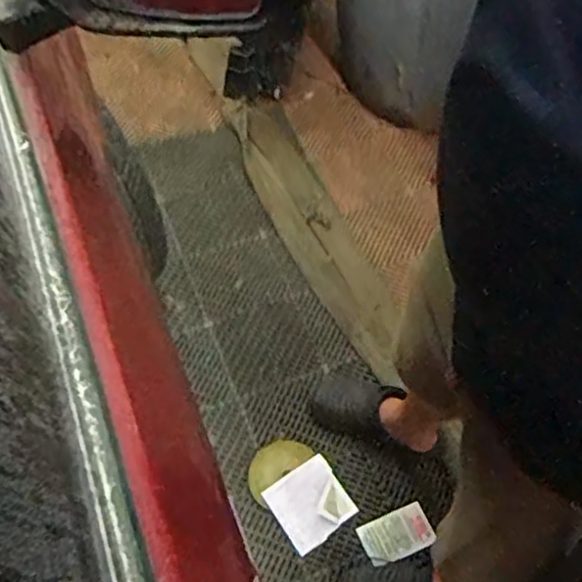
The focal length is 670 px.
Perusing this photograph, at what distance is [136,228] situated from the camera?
1.763 m

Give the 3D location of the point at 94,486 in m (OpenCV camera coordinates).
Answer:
(-0.094, 0.095, 0.325)

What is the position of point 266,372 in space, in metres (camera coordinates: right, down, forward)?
(-0.055, 0.188, 1.520)

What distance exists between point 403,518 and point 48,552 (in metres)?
1.145

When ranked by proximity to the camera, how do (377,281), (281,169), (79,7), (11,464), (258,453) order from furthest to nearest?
(281,169) > (377,281) > (258,453) > (79,7) > (11,464)

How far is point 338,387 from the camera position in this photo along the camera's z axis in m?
1.481

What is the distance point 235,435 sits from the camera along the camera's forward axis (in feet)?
4.673

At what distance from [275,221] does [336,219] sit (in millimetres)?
159

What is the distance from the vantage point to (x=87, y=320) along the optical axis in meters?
0.407

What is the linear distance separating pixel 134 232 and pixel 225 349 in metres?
0.417

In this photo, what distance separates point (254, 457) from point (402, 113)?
114.8cm

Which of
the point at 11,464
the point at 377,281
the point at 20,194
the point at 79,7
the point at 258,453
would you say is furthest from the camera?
the point at 377,281

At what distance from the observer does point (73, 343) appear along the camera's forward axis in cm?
38.1

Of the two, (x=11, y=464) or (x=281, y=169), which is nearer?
(x=11, y=464)

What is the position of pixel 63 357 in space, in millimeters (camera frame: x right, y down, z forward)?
(-122, 37, 373)

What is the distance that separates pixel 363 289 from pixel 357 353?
18.6cm

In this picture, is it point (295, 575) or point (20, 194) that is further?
point (295, 575)

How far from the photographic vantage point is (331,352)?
154.0cm

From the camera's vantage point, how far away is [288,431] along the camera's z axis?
1.416m

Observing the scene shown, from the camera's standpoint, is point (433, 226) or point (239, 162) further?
point (239, 162)

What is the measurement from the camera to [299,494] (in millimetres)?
1316

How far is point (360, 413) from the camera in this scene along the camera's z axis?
4.658ft

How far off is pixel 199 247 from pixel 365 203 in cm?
45.2
